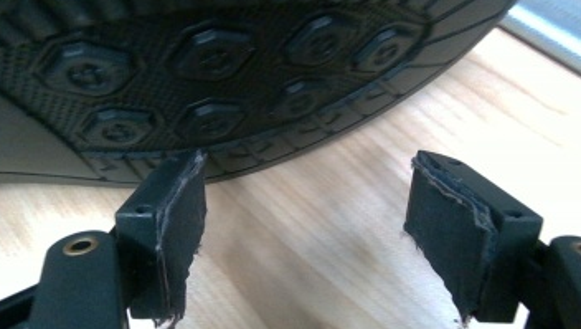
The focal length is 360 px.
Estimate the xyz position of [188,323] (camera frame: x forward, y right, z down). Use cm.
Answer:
(10.9, -3.1, 4.9)

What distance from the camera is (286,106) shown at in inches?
4.00

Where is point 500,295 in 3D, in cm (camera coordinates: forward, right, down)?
(7.2, 4.1, 2.5)

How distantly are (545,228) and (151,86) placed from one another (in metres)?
0.137

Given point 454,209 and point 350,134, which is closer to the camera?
point 454,209

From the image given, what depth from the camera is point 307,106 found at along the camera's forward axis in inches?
4.17

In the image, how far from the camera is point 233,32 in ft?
0.197

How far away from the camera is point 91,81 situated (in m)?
0.061

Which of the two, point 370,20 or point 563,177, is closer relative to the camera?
point 370,20

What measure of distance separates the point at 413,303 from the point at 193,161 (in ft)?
0.272

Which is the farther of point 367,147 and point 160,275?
point 367,147

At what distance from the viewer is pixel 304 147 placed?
129 mm

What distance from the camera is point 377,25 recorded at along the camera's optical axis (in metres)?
0.084

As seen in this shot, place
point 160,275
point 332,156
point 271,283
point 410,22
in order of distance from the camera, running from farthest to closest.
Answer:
point 332,156 → point 271,283 → point 410,22 → point 160,275

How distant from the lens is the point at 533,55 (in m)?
0.164

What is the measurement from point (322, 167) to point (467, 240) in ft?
0.218

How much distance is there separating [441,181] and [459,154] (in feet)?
0.211

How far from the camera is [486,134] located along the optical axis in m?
0.145

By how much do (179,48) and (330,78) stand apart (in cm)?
4.8

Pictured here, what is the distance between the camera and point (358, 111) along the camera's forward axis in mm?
123

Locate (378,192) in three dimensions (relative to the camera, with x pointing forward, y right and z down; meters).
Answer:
(0.132, 0.032, 0.010)

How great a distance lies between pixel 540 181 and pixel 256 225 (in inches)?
4.22

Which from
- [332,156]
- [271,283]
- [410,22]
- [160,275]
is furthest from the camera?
[332,156]
